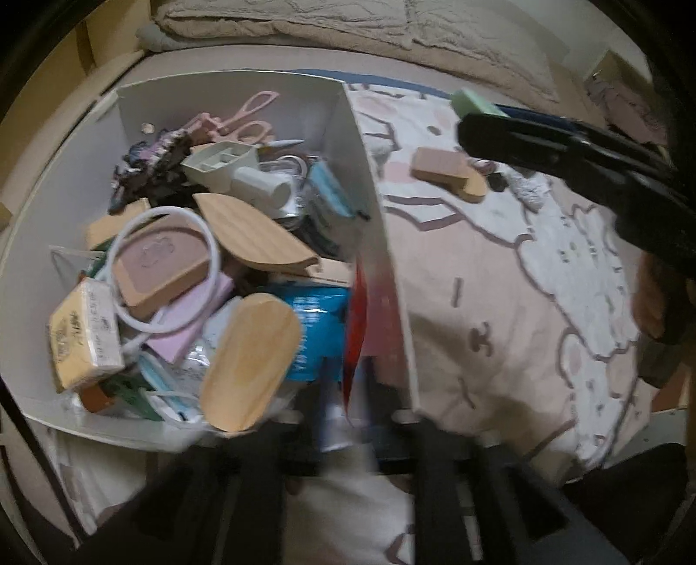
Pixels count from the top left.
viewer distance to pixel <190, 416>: 16.3 cm
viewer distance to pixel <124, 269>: 12.6 cm
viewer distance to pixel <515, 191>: 35.0 cm
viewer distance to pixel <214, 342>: 14.7 cm
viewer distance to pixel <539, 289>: 28.6 cm
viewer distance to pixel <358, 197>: 17.4 cm
